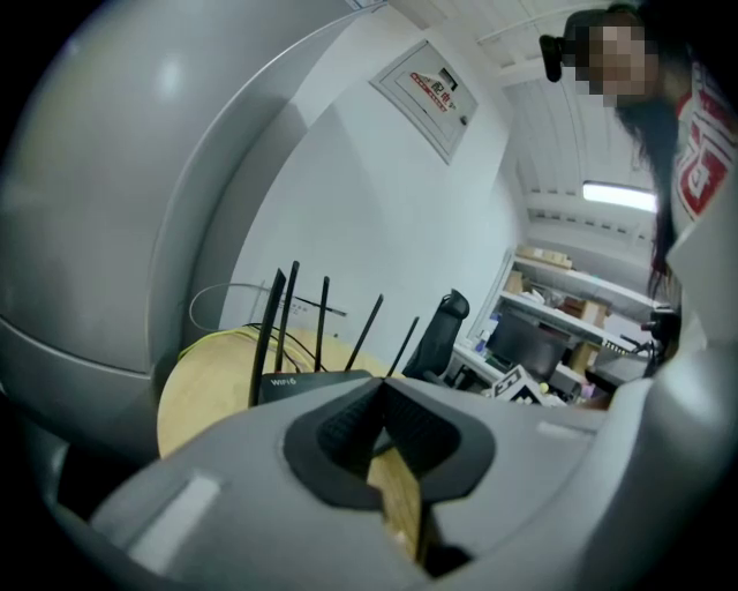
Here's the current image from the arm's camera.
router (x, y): (302,384)
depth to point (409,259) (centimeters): 70
